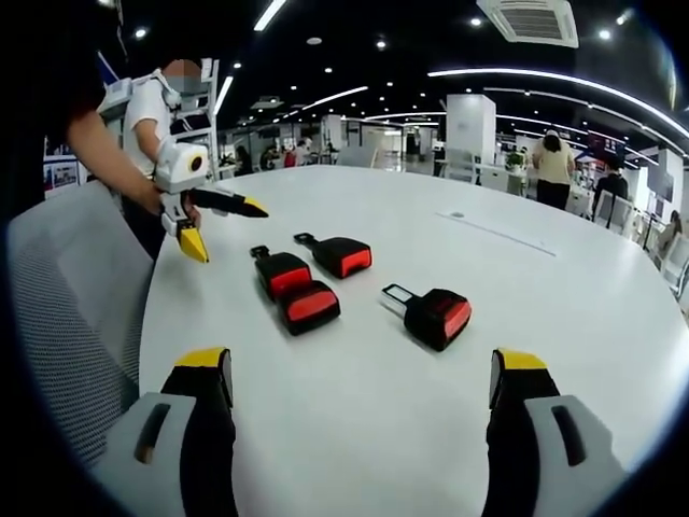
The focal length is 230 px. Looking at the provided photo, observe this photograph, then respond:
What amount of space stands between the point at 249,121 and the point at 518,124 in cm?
790.5

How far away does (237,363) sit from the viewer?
162 millimetres

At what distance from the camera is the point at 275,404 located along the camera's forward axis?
0.434 feet

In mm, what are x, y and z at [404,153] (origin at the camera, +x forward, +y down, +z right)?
(5455, -2697, 1354)

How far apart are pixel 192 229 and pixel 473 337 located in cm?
33.3

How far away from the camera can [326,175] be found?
1.16 metres

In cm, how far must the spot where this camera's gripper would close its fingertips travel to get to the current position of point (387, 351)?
6.3

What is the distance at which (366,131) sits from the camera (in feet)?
19.34

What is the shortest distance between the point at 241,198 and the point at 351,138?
6.68 metres

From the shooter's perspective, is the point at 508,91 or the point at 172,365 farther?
the point at 508,91

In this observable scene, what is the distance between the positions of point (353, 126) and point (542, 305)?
697.0cm

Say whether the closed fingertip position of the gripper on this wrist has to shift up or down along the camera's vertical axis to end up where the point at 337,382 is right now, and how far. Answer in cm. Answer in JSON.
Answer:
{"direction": "down", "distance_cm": 3.3}

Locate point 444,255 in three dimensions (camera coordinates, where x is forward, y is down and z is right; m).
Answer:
(0.342, -0.002, 0.145)

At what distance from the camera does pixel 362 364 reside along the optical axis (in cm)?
16.9

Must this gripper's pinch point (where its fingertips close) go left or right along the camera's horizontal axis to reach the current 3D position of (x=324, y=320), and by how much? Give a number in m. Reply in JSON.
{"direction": "left", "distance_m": 0.029}

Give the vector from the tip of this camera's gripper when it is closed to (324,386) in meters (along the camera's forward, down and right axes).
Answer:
(0.025, 0.034, -0.025)

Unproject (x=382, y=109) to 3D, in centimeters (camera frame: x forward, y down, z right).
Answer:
(578.8, -440.1, 90.6)

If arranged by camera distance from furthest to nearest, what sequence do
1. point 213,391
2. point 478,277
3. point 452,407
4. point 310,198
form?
point 310,198, point 478,277, point 452,407, point 213,391

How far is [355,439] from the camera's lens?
0.11 metres

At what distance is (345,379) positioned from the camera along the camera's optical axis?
0.16m

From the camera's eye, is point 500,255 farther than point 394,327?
Yes

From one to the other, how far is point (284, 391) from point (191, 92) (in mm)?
4436

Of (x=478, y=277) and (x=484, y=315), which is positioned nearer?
(x=484, y=315)

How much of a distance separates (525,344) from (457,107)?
509.9 cm

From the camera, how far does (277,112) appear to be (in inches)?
219.52

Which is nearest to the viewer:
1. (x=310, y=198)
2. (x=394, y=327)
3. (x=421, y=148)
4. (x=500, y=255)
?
(x=394, y=327)

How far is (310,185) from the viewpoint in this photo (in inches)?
35.55
